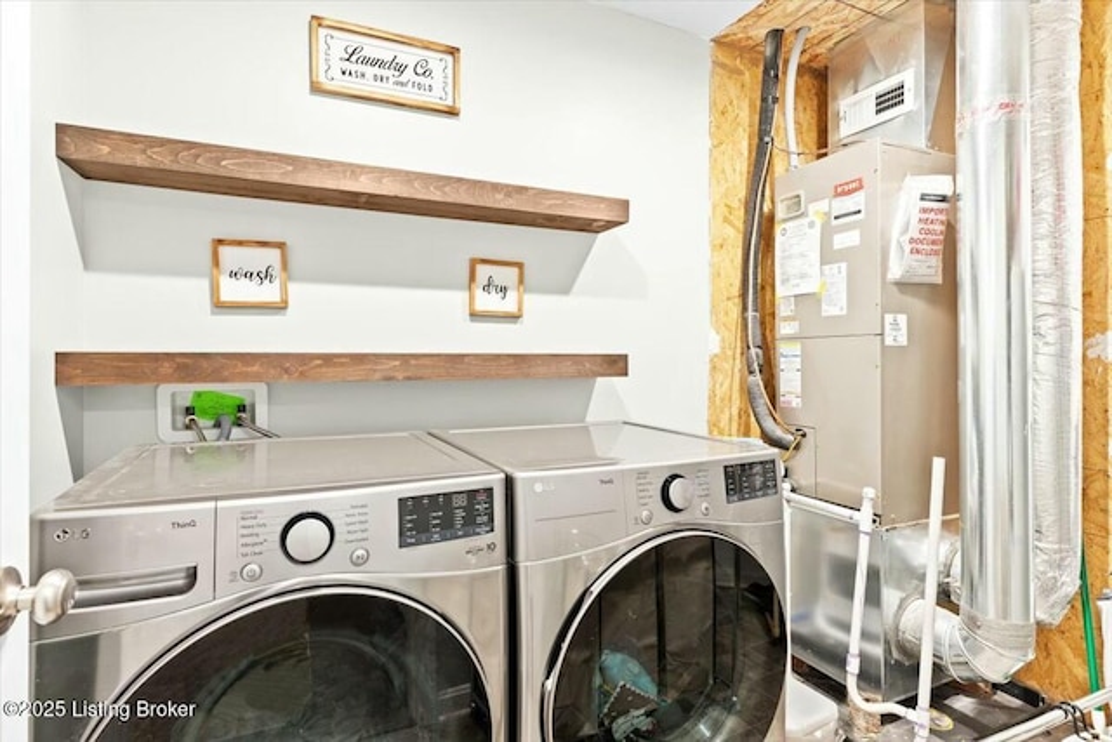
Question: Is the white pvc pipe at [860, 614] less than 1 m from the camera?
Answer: No.

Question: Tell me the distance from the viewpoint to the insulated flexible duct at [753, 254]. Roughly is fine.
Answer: 208 cm.

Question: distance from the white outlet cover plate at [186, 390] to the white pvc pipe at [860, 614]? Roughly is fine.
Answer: 168 cm.

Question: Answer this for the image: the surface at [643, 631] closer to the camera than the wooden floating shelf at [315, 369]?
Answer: Yes.

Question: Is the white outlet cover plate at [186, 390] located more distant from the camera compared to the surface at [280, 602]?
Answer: Yes.

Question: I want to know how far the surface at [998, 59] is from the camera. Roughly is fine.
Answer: 163 cm.

